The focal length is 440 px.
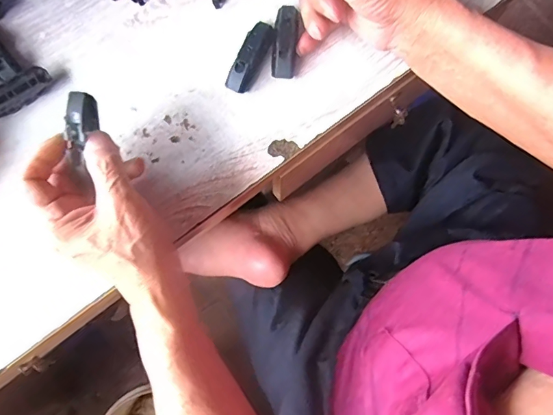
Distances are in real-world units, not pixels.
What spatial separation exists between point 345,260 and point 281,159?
0.832 m

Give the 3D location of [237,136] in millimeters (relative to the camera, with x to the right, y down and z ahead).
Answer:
(-35, -64, 397)

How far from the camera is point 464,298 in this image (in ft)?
1.075

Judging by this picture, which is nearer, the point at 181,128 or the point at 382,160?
the point at 181,128

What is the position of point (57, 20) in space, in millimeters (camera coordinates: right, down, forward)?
(-207, -177, 416)

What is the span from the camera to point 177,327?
318 mm

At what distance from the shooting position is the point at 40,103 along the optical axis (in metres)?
0.398

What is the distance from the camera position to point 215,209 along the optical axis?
38.6 cm

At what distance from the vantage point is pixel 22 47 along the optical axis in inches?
16.17

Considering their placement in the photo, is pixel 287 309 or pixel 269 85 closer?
pixel 269 85

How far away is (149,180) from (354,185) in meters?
0.309

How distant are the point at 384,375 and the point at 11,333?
42.6 cm

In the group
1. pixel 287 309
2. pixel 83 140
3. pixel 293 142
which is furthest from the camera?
pixel 287 309

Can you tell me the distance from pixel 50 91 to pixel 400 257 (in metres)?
0.394

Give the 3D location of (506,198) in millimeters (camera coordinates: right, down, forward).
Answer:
(285, -11, 544)

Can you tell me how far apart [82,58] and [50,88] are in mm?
40

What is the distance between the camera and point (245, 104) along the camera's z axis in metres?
0.405

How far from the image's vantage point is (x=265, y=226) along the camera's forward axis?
21.89 inches

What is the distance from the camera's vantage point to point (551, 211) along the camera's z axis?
517 mm

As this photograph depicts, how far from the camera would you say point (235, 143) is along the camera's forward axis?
0.396 metres

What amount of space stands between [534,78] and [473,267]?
148 millimetres

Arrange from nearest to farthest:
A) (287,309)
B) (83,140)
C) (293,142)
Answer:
1. (83,140)
2. (293,142)
3. (287,309)

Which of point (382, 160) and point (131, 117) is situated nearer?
point (131, 117)
